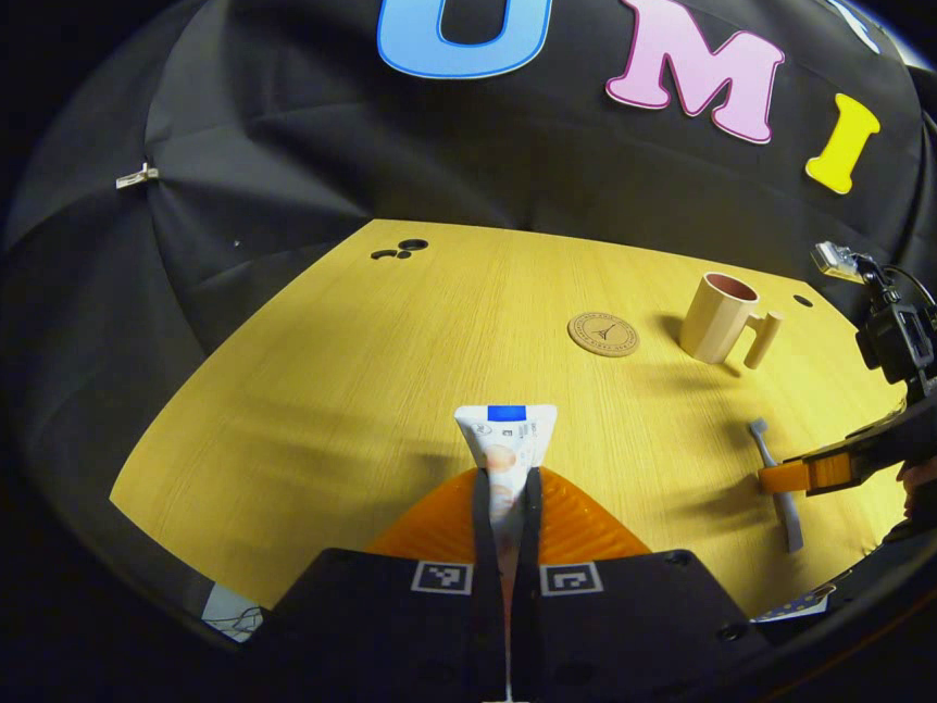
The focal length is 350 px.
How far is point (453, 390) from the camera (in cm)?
32.4
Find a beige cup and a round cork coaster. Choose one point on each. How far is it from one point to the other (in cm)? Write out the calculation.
Beige cup: pixel (717, 318), depth ≈ 35.3 cm
Round cork coaster: pixel (597, 329), depth ≈ 43.0 cm
Offset in the image plane ≈ 13.1 cm
Depth offset = 43.0 − 35.3 = 7.7 cm
Straight-line distance = √(offset in the image plane² + depth offset²) = √(13.1² + 7.7²) = 15.2 cm
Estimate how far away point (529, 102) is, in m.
0.47
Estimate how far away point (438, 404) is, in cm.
30.7
